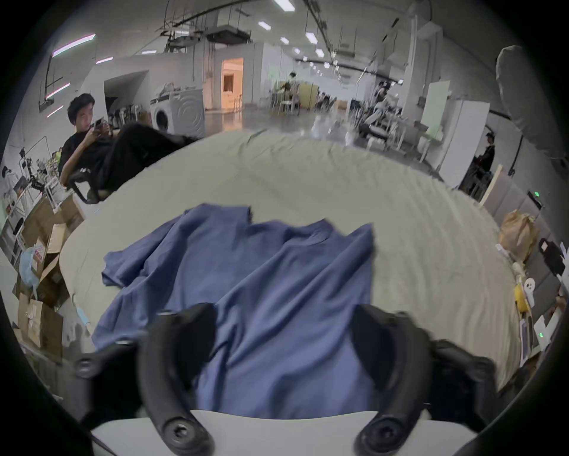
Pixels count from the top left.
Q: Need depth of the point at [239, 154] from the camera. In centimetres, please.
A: 66.2
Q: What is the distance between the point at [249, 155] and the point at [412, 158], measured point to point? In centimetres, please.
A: 395.6
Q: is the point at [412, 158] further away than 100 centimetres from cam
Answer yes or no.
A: yes
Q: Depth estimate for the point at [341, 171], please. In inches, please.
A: 24.5
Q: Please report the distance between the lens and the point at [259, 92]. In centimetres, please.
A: 486.4
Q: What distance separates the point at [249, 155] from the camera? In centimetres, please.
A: 65.7
